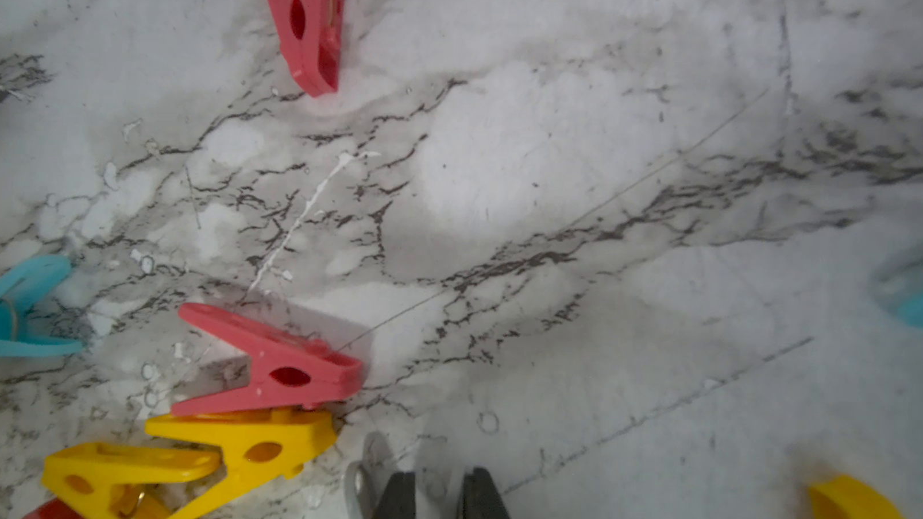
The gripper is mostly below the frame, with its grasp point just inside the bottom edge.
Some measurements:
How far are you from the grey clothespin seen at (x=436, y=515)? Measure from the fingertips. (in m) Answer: 0.011
